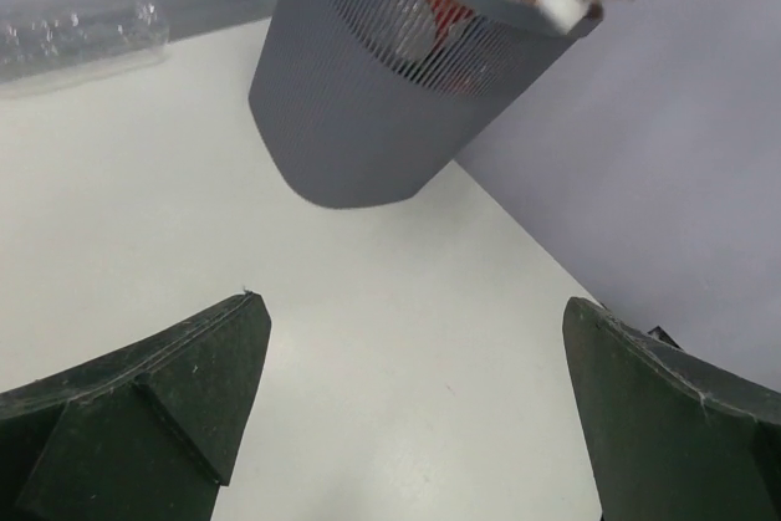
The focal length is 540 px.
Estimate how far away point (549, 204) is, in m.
0.801
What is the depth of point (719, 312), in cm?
76.8
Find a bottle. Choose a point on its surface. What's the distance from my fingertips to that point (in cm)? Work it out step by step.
Where the fingertips would meet: pixel (412, 305), depth ≈ 14.9 cm
Bottle: pixel (36, 42), depth ≈ 46.8 cm
Ahead = object depth - fingertip depth = 46.8 - 14.9 = 31.9 cm
Right of the fingertips ≈ -34.1 cm
Down from the fingertips ≈ -19.4 cm
Distance = √(ahead² + right² + down²) = √(31.9² + (-34.1)² + (-19.4)²) = 50.6 cm
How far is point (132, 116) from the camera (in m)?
0.525
